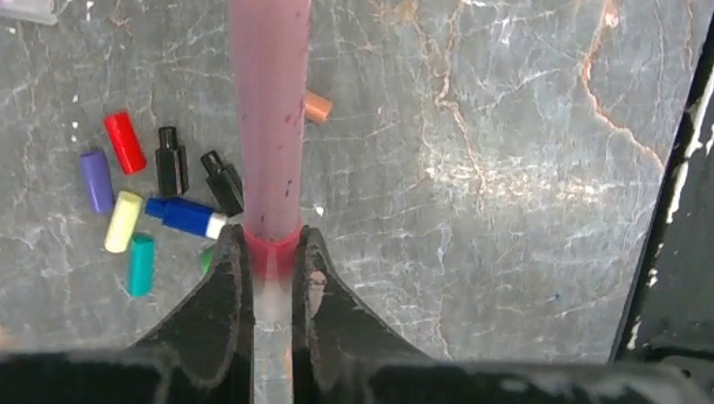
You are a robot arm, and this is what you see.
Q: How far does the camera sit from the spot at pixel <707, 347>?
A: ~325 millimetres
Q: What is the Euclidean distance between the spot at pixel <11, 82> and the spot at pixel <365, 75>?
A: ~179 millimetres
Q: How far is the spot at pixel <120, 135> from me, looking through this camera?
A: ~279 millimetres
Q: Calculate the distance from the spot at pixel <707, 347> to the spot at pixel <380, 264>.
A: ~170 millimetres
